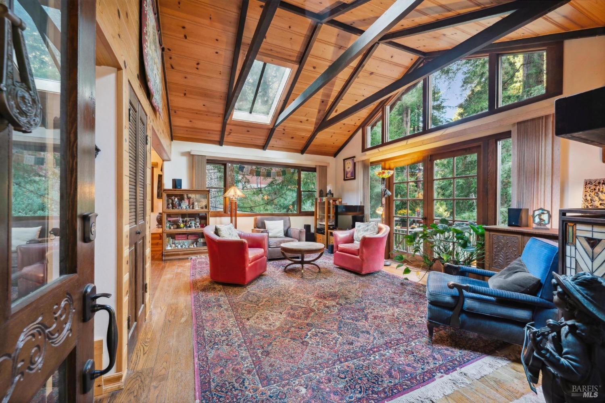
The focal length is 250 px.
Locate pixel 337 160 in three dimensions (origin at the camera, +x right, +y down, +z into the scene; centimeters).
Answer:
(99, -115, 691)

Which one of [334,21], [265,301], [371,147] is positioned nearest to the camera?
[265,301]

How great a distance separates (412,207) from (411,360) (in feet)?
10.8

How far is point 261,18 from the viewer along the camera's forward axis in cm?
302

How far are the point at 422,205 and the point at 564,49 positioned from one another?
2.60 metres

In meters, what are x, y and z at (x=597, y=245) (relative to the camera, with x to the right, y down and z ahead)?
(1.38, 0.20, 1.15)

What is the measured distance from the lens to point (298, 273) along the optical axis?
3.99 meters

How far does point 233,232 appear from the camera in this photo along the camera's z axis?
12.8 feet

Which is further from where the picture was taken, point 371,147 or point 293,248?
point 371,147

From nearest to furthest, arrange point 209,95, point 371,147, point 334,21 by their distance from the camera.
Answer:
1. point 334,21
2. point 209,95
3. point 371,147

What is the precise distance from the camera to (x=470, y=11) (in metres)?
2.81

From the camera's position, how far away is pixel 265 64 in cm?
454

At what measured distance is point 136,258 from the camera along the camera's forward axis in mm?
2080

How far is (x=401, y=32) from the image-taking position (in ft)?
11.3

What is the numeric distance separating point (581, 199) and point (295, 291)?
325cm

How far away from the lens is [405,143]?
4.67m

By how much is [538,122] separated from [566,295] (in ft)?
9.69

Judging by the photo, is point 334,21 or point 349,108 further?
point 349,108

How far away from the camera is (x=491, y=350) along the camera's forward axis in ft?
6.52

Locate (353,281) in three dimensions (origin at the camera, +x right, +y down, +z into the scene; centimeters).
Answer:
(74, 117, 358)

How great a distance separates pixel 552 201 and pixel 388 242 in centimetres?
273

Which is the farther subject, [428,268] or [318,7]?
[428,268]

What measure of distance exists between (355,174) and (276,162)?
6.69 ft
